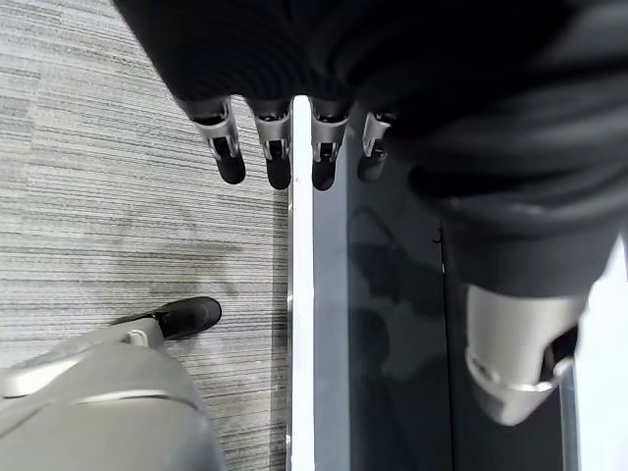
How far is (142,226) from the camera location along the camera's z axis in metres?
0.568

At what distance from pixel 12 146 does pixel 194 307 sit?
0.402m

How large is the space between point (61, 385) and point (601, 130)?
23.2cm

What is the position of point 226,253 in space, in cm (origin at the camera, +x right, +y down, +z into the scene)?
(-19.2, 0.1, 62.0)

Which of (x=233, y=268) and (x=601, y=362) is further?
(x=233, y=268)

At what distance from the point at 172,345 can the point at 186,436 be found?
49.5 cm

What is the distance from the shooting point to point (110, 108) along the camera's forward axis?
56.6 centimetres

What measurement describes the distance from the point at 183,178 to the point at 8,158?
10.61 inches

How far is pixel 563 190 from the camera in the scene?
4.3 centimetres

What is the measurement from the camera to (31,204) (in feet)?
1.673

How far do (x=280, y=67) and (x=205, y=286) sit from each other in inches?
23.10

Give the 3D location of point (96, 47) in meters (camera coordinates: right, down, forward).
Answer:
(-0.417, -0.384, 0.567)

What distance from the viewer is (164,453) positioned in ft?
0.379

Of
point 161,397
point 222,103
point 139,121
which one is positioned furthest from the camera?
point 139,121

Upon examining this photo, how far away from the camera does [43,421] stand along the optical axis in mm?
123

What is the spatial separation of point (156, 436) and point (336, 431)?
0.450 metres

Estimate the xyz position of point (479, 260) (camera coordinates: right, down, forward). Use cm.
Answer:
(2.8, 0.1, 5.5)

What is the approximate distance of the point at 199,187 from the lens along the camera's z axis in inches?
24.09

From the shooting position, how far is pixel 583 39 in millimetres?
35

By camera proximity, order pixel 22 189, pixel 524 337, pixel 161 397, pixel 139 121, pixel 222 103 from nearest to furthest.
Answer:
1. pixel 524 337
2. pixel 222 103
3. pixel 161 397
4. pixel 22 189
5. pixel 139 121

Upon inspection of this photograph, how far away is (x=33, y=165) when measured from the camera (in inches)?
20.31

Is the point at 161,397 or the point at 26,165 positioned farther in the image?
the point at 26,165

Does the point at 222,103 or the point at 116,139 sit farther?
the point at 116,139
